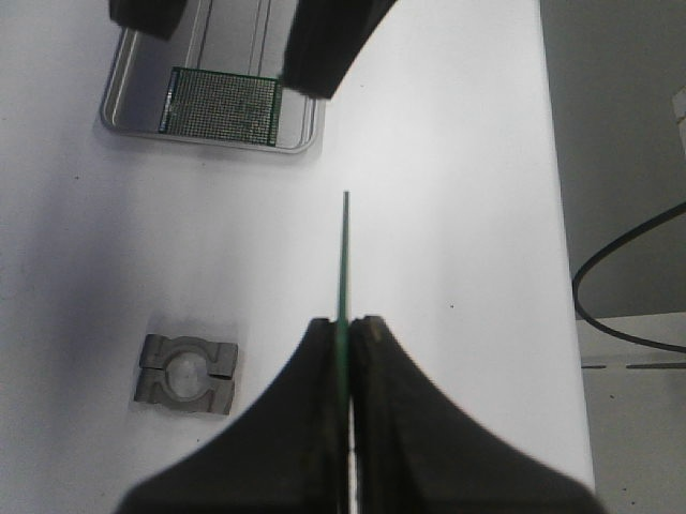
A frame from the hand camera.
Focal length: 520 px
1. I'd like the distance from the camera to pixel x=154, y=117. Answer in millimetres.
359
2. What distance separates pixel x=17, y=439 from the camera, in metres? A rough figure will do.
0.28
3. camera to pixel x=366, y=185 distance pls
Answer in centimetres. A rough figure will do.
36
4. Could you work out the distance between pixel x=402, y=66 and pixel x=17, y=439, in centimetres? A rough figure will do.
34
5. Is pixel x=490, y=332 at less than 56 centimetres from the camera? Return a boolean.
true
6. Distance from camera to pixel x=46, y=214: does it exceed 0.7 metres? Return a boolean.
false
